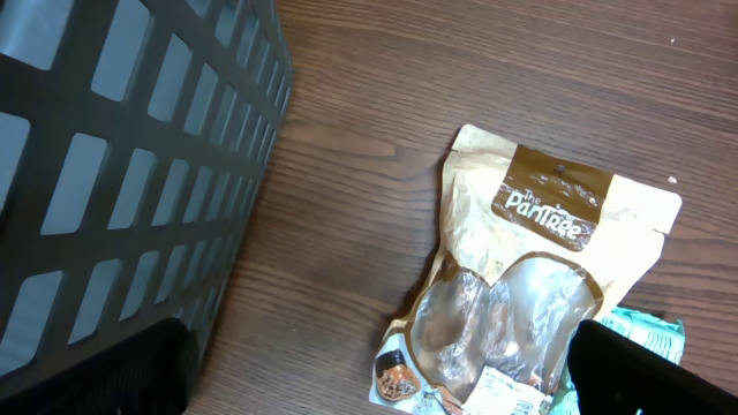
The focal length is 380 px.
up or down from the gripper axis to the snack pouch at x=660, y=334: Down.
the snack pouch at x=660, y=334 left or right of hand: Right.
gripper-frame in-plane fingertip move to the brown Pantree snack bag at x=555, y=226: Right 5.1 inches, down 2.1 inches.
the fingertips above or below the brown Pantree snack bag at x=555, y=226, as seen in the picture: Below.
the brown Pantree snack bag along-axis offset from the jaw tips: 6.3 inches.
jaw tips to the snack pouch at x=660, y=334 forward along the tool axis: 5.0 inches.
